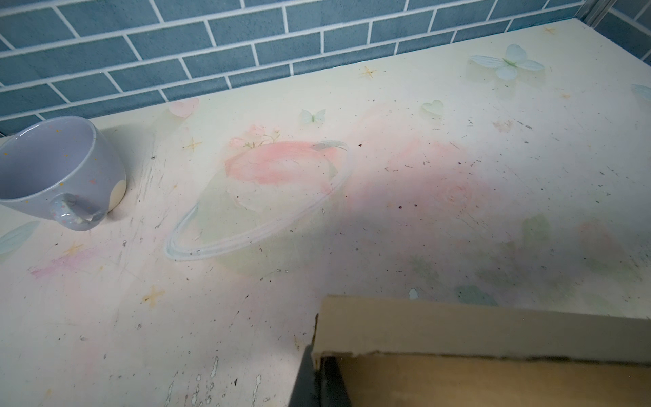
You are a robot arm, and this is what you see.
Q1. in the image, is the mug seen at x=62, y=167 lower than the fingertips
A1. no

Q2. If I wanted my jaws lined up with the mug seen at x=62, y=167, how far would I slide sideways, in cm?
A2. left: 34.5 centimeters

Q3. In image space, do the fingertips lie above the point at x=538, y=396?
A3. yes

